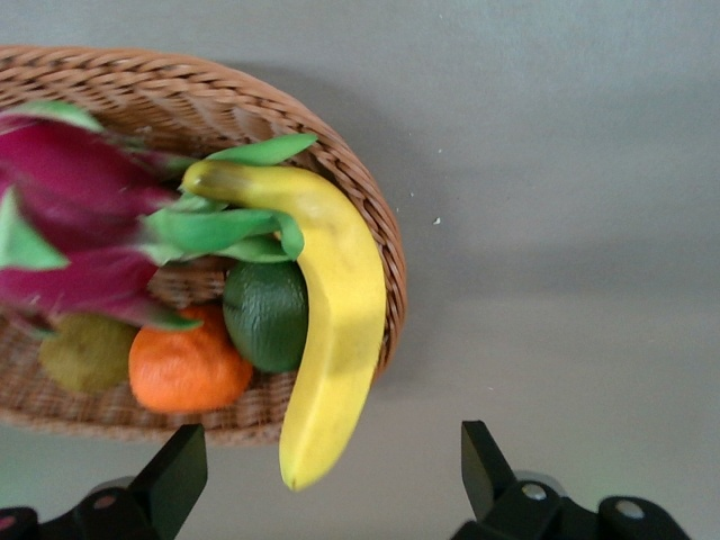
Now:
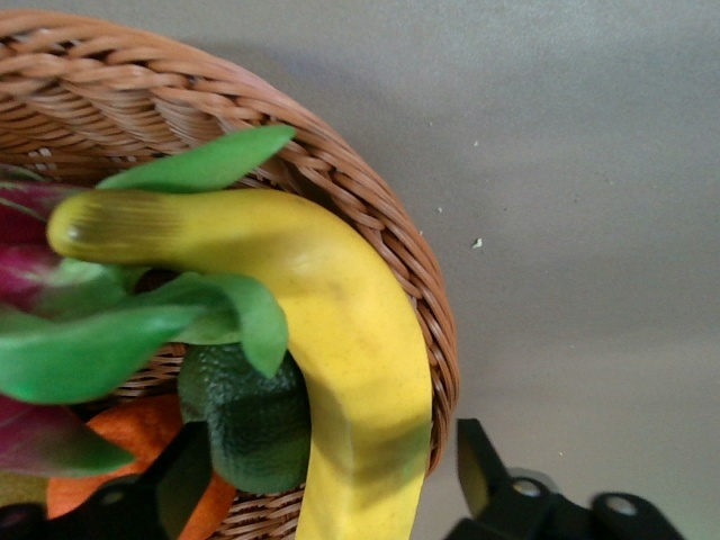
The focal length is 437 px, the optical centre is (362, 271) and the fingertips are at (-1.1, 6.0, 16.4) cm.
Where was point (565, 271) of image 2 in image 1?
[497, 247]
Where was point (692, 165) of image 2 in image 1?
[590, 181]
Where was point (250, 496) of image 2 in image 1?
[260, 382]
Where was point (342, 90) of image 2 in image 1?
[351, 106]
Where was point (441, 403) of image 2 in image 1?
[394, 319]
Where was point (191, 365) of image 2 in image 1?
[235, 276]
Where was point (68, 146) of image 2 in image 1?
[164, 127]
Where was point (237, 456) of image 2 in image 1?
[259, 338]
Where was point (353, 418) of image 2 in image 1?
[335, 309]
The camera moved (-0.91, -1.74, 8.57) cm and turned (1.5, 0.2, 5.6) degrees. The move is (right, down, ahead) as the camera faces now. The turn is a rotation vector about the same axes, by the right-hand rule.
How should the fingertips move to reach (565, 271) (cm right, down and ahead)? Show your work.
In image 1: (497, 247)
Lens distortion: small
Without the rotation = (497, 247) rotated by (-1.5, -0.2, -5.6) degrees = (493, 246)
Parallax in x = 493 - 565 = -72 px
Pixels from centre = 493 - 362 = 131 px
Depth = (focal length * move right - pixels from centre * move ahead) / parallax = (437 * (-0.91) - 131 * 8.57) / (-72) = (-397.67 - 1122.67) / (-72) = -1520.34 / (-72) = 21.1 cm
Right of the camera = (x - centre x) * depth / focal length = (565 - 362) * 21.1 / 437 = 9.8 cm
Down from the camera = (y - centre y) * depth / focal length = (271 - 271) * 21.1 / 437 = 0.0 cm
From the fingertips = (right, down, depth) - fingertips = (9.8, 0.0, 21.1) - (-1.1, 6.0, 16.4) = (10.9, -6.0, 4.7) cm
Between the fingers? no
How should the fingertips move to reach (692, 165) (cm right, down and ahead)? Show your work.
In image 1: (590, 181)
Lens distortion: small
Without the rotation = (590, 181) rotated by (-1.5, -0.2, -5.6) degrees = (578, 171)
Parallax in x = 578 - 692 = -114 px
Pixels from centre = 578 - 362 = 216 px
Depth = (focal length * move right - pixels from centre * move ahead) / parallax = (437 * (-0.91) - 216 * 8.57) / (-114) = (-397.67 - 1851.12) / (-114) = -2248.79 / (-114) = 19.7 cm
Right of the camera ~ 15.1 cm
Down from the camera ~ -4.8 cm
From the fingertips = (right, down, depth) - fingertips = (15.1, -4.8, 19.7) - (-1.1, 6.0, 16.4) = (16.2, -10.8, 3.3) cm
Between the fingers? no
